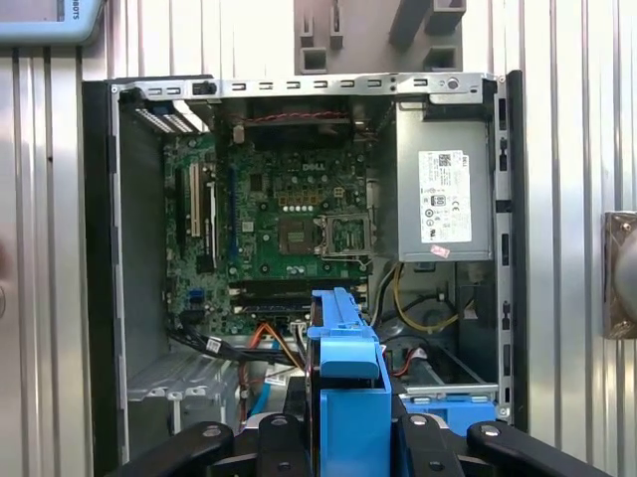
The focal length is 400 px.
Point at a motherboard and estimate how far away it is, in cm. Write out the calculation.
Position in the image: (271, 223)
Edge pixels: (166, 234), (372, 233)
Size in pixels = sqrt((372 - 166)^2 + (234 - 233)^2) = 206 px
True size: about 24.7 cm
Distance from the camera = focal length * true size / size in pixels = 400 * 24.7 / 206 = 48.0 cm
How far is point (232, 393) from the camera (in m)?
0.389
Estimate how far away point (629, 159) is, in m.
0.490
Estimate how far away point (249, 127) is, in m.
0.338
